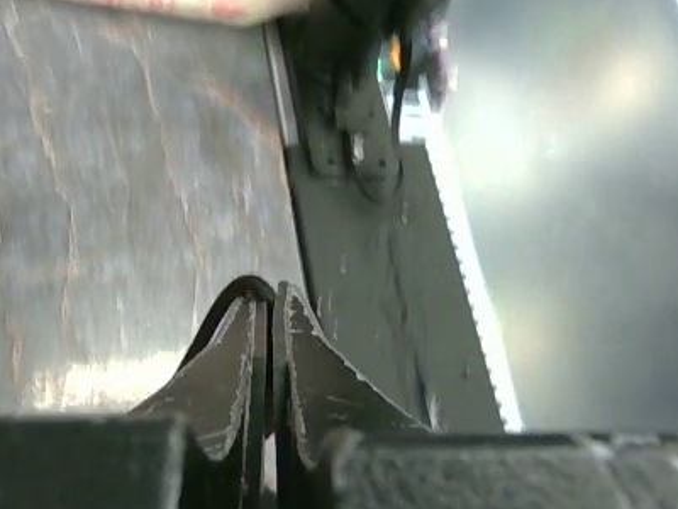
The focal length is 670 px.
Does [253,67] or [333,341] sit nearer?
[333,341]

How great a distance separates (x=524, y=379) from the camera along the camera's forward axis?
1.494 ft

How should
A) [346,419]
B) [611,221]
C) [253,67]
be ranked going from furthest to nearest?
[611,221], [253,67], [346,419]

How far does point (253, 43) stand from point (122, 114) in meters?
0.119

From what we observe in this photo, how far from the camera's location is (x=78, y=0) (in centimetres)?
40.6

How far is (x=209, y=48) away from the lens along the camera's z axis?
44.7 cm

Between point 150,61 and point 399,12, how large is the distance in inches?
6.48

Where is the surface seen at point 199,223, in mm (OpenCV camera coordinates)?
(-85, -19, 395)

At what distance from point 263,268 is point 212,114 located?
110 mm

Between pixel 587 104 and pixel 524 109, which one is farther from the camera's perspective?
pixel 587 104

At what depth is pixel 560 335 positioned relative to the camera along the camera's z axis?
48.4 centimetres

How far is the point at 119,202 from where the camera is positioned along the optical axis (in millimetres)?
377

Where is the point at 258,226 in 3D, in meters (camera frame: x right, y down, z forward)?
(-0.051, -0.018, 0.413)

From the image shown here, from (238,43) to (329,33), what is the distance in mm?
71

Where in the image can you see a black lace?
(236, 292)

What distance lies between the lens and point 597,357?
1.612 ft

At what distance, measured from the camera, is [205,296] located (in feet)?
1.248

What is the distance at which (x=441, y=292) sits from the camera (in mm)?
453
